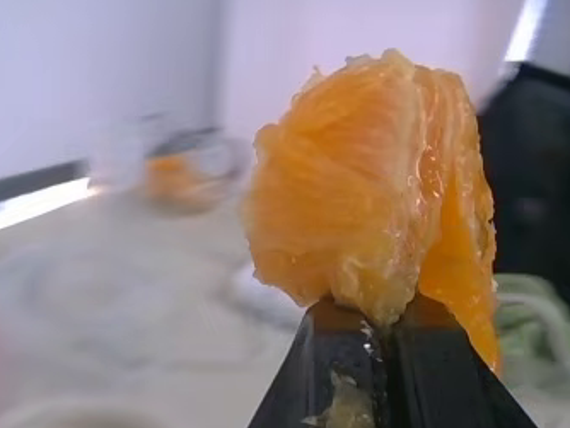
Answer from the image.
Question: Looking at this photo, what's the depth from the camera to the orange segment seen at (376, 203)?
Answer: 9.3 centimetres

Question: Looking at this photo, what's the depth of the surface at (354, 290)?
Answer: 9.1 centimetres

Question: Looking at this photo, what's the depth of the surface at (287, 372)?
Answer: 7.5 centimetres

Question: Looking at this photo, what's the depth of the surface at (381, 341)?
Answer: 8.4 centimetres

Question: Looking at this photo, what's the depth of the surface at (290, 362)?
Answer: 7.8 centimetres

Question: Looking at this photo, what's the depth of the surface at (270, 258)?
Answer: 9.9 centimetres

